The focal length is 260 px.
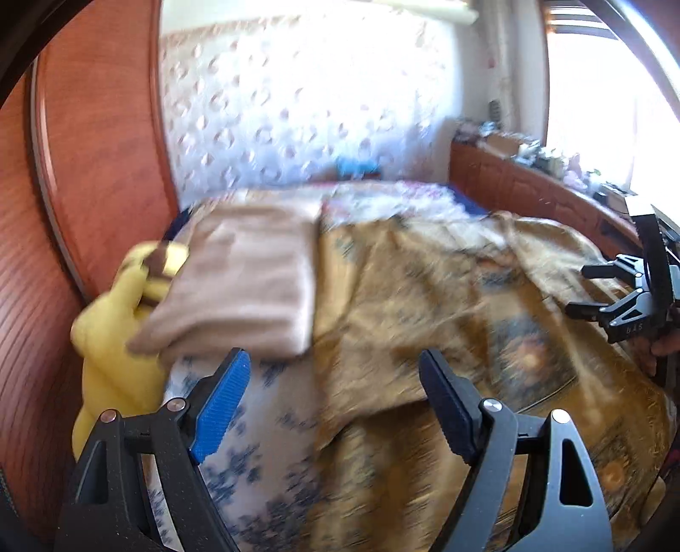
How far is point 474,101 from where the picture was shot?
1583 millimetres

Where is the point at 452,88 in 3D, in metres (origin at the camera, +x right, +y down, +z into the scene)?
(0.967, -1.596, 1.508)

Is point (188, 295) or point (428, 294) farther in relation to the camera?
point (428, 294)

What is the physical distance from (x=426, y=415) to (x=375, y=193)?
1.218 metres

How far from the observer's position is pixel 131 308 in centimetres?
30.5

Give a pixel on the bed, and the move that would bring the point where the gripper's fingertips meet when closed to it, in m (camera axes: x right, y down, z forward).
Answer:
(272, 480), offset (-0.034, 0.076, -0.015)

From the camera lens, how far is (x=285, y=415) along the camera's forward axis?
15.0 centimetres

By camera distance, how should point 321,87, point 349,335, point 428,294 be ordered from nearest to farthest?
point 349,335 → point 428,294 → point 321,87

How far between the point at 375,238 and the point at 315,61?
179.8cm

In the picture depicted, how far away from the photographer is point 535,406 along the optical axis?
0.135m

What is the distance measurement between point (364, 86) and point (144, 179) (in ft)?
5.210

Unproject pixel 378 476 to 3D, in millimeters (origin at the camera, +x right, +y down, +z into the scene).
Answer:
(23, 97, 106)

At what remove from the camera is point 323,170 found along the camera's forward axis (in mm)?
1850

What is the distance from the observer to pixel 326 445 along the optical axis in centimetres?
12.2

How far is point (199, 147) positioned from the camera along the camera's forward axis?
154.5 cm

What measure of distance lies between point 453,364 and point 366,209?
98.5 cm

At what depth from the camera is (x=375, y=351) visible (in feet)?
0.569

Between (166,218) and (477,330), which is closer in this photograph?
(477,330)
